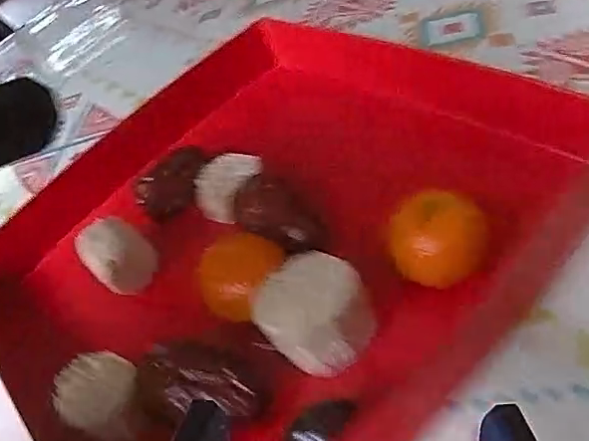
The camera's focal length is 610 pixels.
To pick up the orange at <440, 229>, how wide is it across?

3.4 cm

Is the orange at <440, 229> farther from the camera than the dark fruit at <318, 426>, or is it the other way around?

The orange

